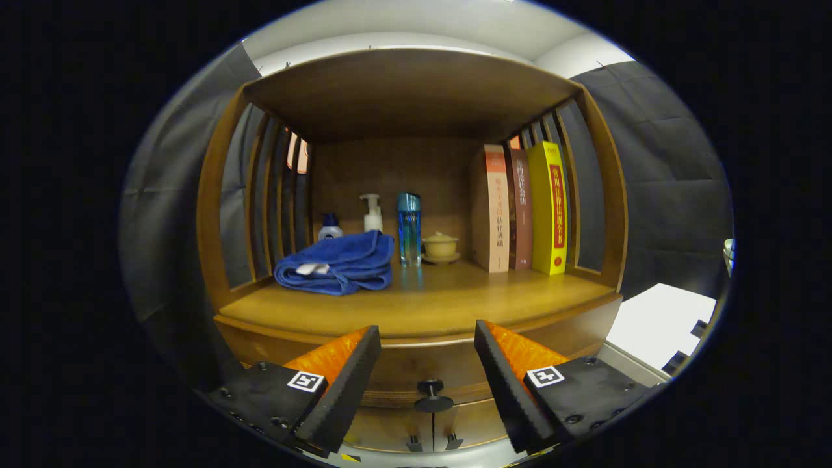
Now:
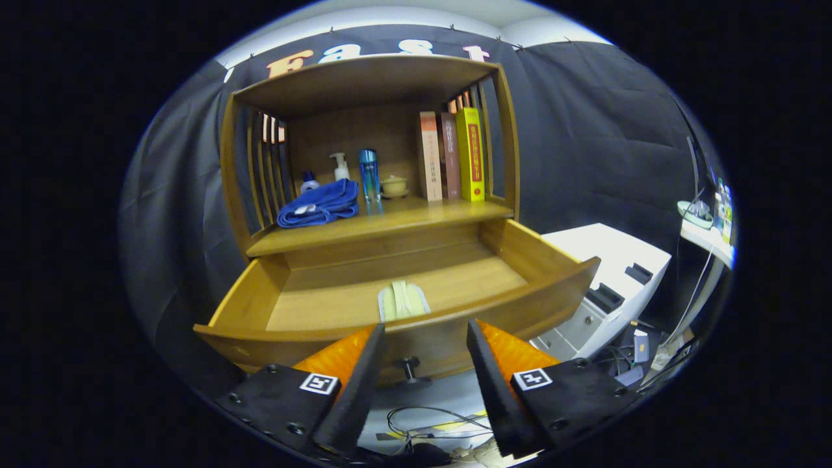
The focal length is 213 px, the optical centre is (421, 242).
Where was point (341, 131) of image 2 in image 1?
[378, 166]
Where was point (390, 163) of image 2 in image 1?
[437, 215]
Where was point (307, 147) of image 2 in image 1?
[333, 182]
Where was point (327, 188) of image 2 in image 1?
[350, 241]
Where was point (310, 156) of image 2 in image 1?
[336, 194]
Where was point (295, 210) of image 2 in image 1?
[298, 267]
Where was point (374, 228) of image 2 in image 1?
[418, 326]
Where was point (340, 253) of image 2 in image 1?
hidden
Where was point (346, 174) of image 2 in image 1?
[378, 224]
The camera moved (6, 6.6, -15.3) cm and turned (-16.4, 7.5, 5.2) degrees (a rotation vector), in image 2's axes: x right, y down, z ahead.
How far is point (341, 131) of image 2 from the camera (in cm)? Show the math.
In image 1: (378, 166)
Lens distortion: too large to triangulate
Depth by eye ~ 56.6 cm
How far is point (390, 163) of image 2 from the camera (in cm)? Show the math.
In image 1: (437, 215)
Lens distortion: too large to triangulate
Depth by eye ~ 64.9 cm
